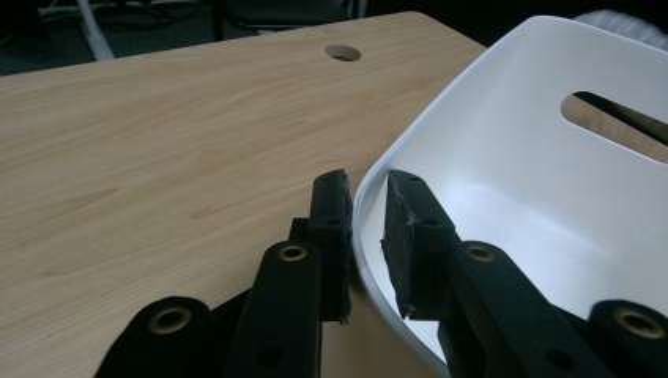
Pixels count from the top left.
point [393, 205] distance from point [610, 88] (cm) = 22
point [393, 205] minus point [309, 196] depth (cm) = -18
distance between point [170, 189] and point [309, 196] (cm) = 11
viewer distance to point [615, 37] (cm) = 21
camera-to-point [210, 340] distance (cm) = 6
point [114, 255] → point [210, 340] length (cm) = 20
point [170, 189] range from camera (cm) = 26
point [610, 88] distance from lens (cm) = 22
